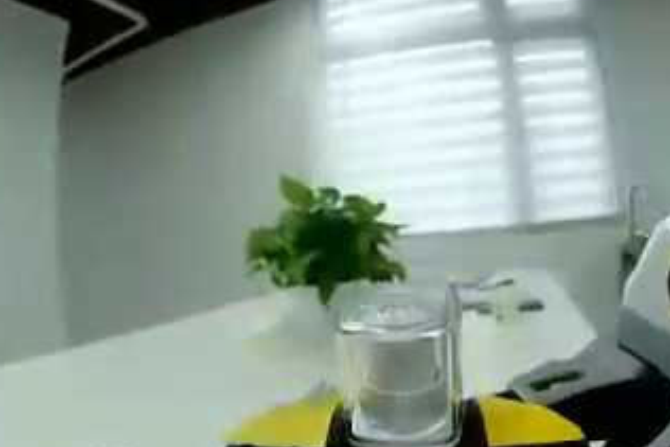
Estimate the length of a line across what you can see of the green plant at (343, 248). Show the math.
Actual span ≈ 33.2 cm
Opposite edges: (269, 224), (404, 269)
Span in the image = √((404 − 269)² + (269 − 224)²) = 142 px
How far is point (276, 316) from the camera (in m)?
1.265
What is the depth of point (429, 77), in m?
2.493
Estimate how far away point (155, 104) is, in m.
2.878
